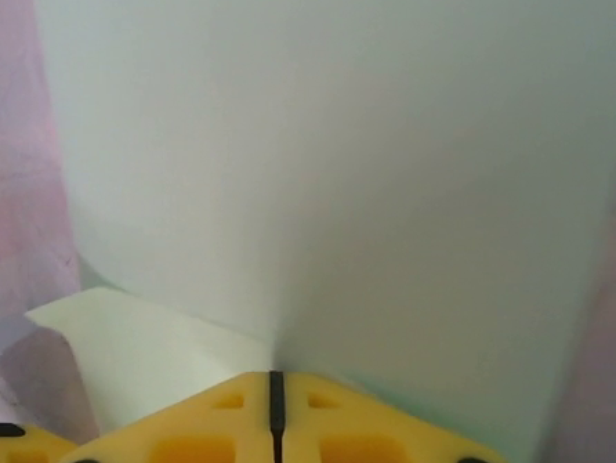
Is it the case that the surface at (339, 260) is closer to the camera than the surface at (176, 299)?
yes
how far between the surface at (129, 272) and the paper seen at (359, 98)
In centimeters, please.
~6.9 centimetres
Give me the direct distance from the surface at (212, 100) to the surface at (250, 26). In centimeters, please.
~1.4 centimetres
The paper seen at (359, 98) — depth? In centimeters, please.
~6.8 centimetres
Give me the range from the camera to the surface at (183, 201). In centimeters, please.
~9.5 centimetres
How far back from the surface at (250, 26) is the surface at (129, 272) along the optical axis? In centimeters, please.
~4.0 centimetres
Camera distance of the surface at (428, 76)? In centimeters, please.
~6.2 centimetres
Distance of the surface at (212, 100) from camera < 14 centimetres?
yes
